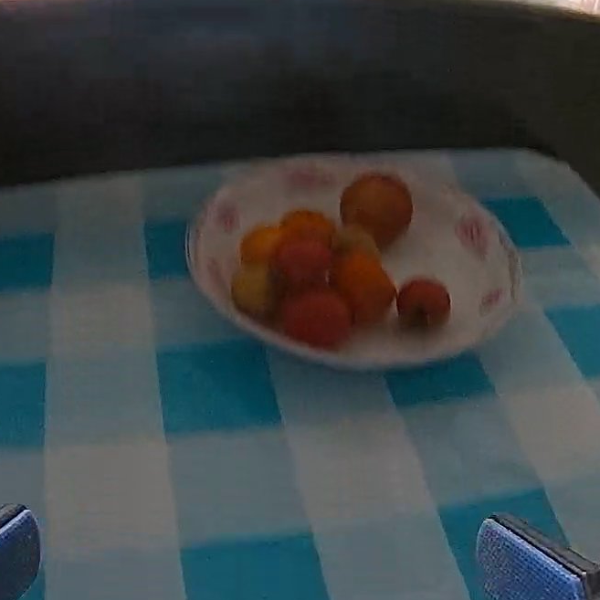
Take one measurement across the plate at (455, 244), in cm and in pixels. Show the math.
Real span ≈ 18.3 cm
Edges: (188, 263), (519, 263)
Span in pixels = 519 - 188 = 331 px
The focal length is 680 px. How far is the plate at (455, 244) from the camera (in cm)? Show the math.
Depth = focal length * real span / span in pixels = 680 * 18.3 / 331 = 37.6 cm
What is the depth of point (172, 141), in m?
0.44
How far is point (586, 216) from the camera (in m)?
0.46
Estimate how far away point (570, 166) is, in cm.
51.6
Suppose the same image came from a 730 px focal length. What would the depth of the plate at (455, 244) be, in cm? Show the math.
Depth = focal length * real span / span in pixels = 730 * 18.3 / 331 = 40.4 cm
